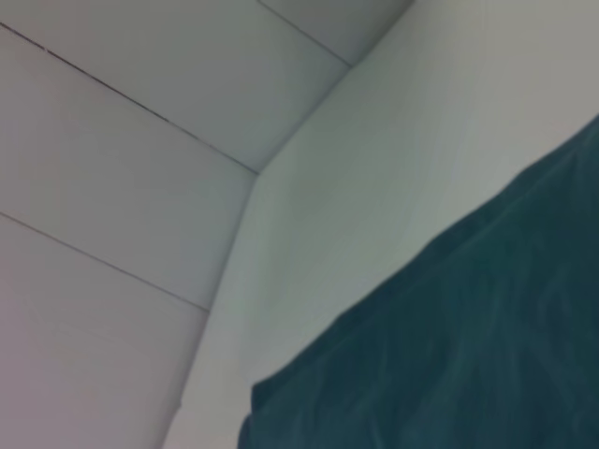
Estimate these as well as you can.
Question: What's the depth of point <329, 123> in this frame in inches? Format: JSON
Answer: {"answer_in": 41.0}

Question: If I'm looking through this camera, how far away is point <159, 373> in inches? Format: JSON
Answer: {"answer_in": 39.6}

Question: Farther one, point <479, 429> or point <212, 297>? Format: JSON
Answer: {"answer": "point <212, 297>"}

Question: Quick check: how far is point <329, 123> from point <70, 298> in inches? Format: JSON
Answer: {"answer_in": 21.7}

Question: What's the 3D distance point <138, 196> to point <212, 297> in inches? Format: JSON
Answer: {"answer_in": 10.0}

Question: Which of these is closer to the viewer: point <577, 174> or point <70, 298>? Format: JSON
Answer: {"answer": "point <577, 174>"}

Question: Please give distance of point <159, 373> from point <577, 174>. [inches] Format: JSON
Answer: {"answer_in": 31.8}

